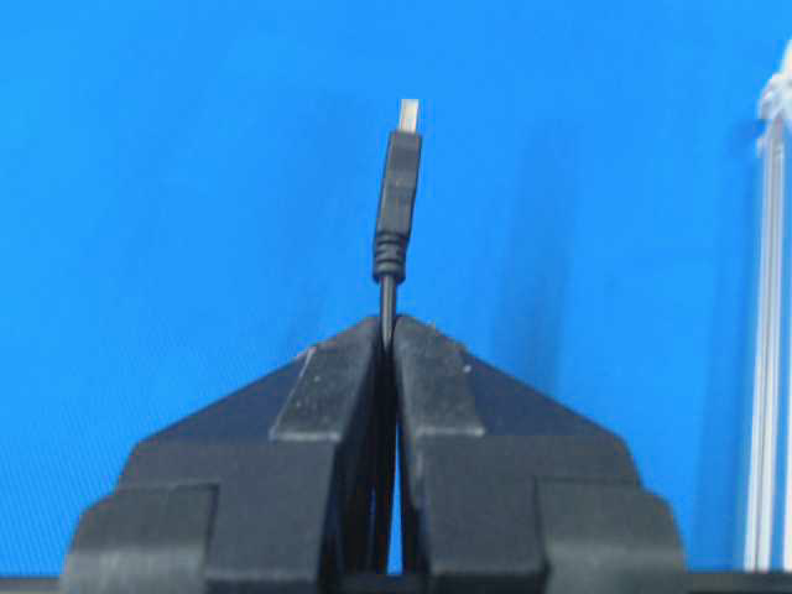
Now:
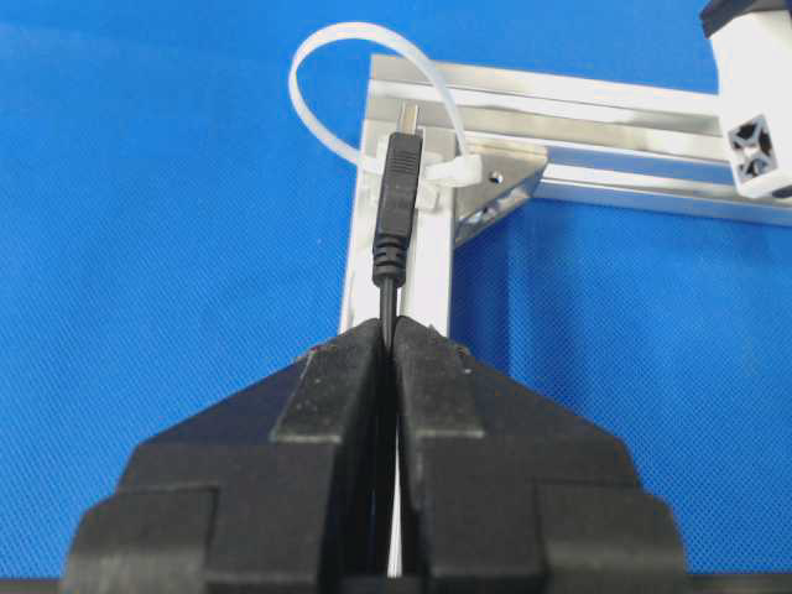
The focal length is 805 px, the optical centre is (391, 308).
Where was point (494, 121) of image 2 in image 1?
out of view
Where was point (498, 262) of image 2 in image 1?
out of view
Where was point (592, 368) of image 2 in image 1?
out of view
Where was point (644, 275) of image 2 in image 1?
out of view
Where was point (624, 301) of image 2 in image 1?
out of view
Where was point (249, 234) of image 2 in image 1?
[647, 205]
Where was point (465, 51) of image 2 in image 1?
out of view
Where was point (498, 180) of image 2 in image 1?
out of view
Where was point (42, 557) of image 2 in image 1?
hidden
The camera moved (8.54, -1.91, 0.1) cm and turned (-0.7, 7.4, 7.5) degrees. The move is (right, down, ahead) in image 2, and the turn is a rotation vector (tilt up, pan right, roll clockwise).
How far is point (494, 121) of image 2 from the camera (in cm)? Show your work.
Match in image 1: out of view, so can't triangulate
Depth ~ 24.3 cm
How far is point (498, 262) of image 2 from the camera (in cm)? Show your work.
Match in image 1: out of view, so can't triangulate
Depth ~ 25.4 cm
